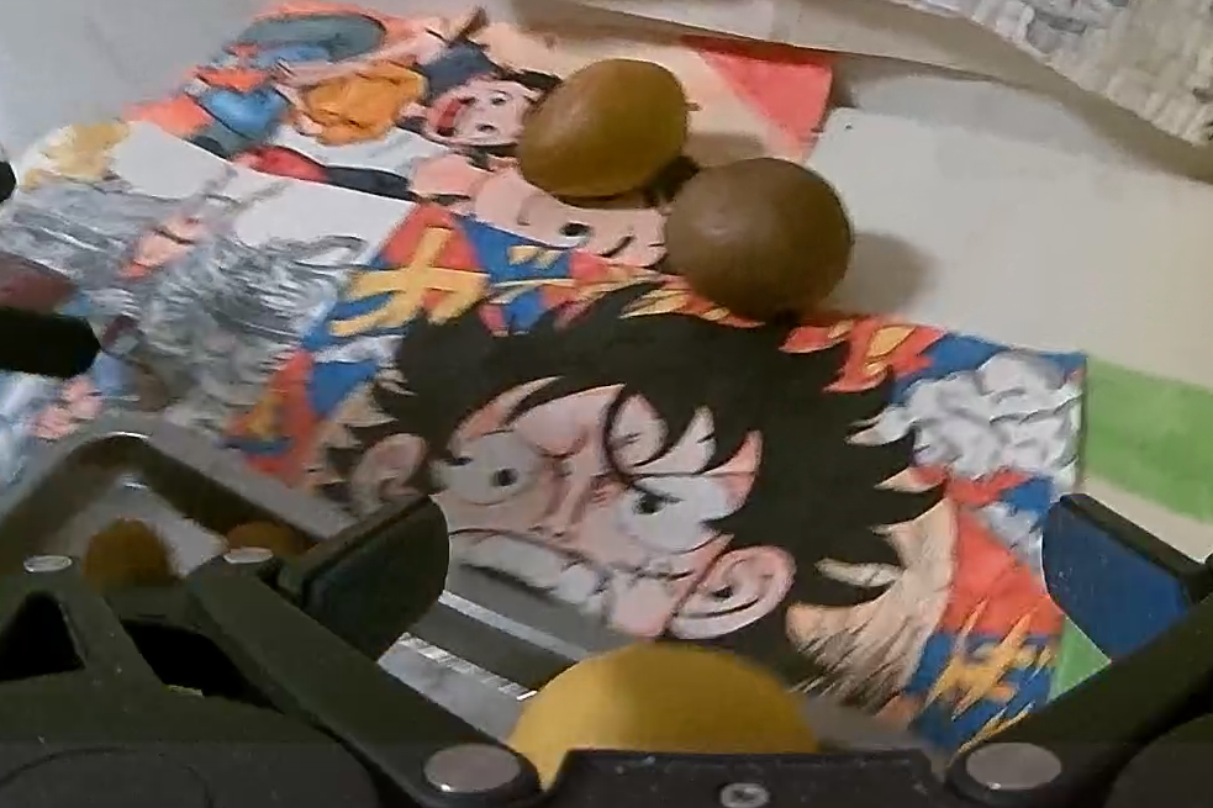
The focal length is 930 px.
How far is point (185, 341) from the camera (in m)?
0.300
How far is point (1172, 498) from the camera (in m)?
0.256
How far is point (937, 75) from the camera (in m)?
0.420
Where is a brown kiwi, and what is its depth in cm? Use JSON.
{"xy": [758, 234], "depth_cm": 30.3}
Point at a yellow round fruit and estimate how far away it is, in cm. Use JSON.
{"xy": [642, 696], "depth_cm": 15.9}
